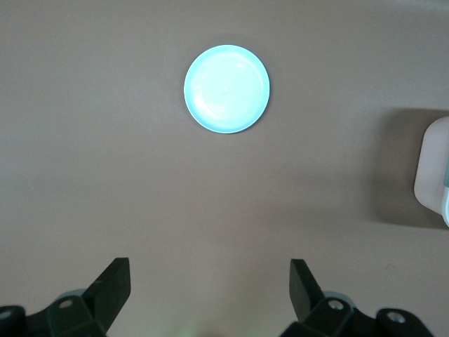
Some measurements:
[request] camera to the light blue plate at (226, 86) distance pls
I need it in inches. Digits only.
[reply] 23.4
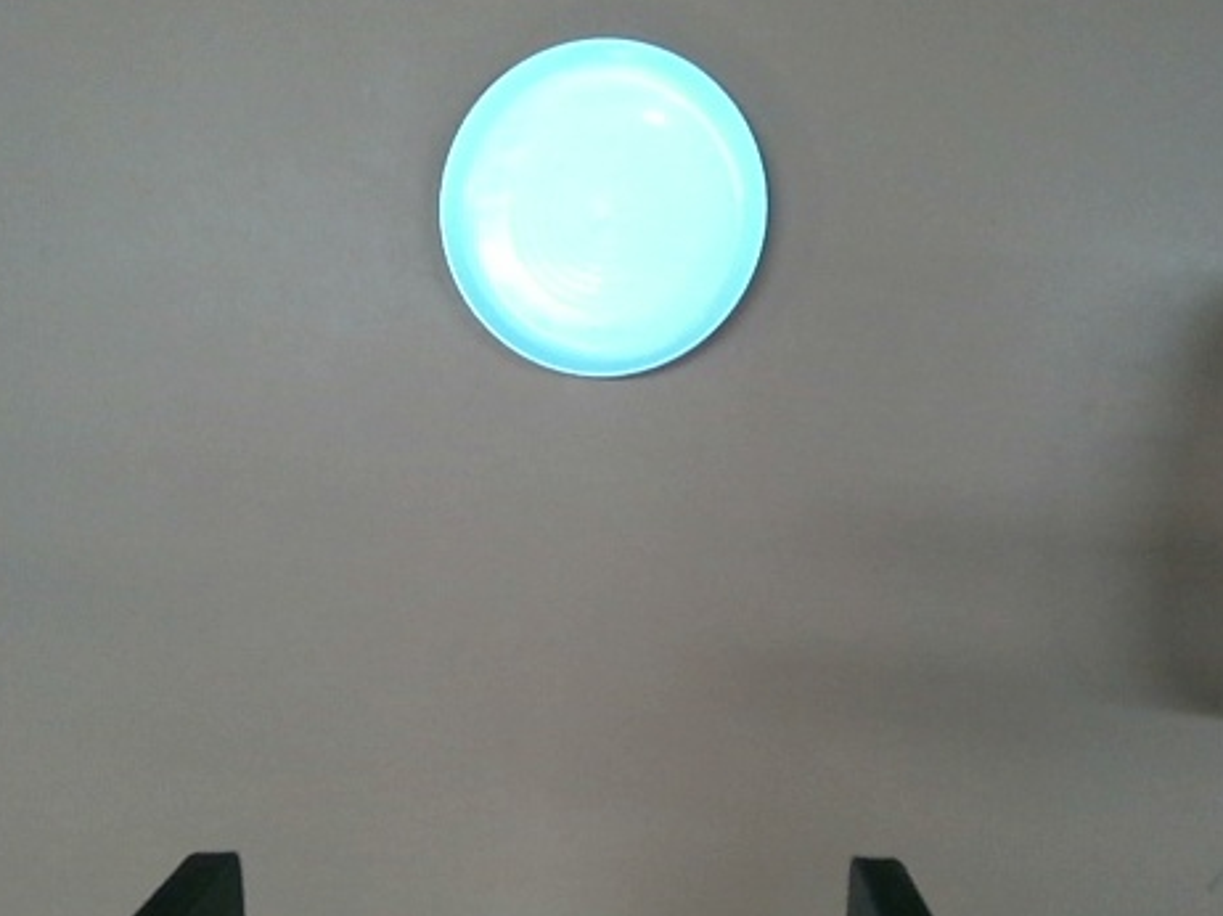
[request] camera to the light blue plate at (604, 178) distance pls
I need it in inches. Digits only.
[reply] 23.0
